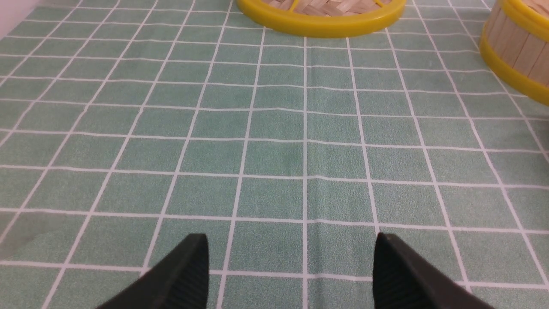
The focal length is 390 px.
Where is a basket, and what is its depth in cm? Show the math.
Position in the image: (315, 18)
Endpoints: (251, 18), (398, 18)
Span in pixels = 398 - 251 = 147 px
True span: about 18.1 cm
Depth = focal length * true span / span in pixels = 390 * 18.1 / 147 = 48.0 cm
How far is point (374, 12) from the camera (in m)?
0.46
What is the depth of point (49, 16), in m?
0.48
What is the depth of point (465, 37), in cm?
46.4
